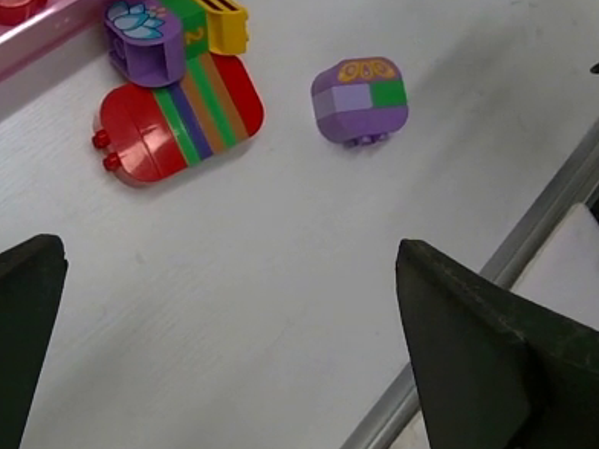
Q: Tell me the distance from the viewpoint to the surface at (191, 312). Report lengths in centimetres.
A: 40.8 centimetres
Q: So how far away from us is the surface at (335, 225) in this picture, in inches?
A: 18.2 inches
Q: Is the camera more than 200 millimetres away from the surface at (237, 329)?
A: yes
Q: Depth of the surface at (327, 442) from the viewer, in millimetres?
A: 451 millimetres
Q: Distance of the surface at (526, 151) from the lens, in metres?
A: 0.556 metres
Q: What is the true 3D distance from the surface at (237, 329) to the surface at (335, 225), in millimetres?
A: 109 millimetres
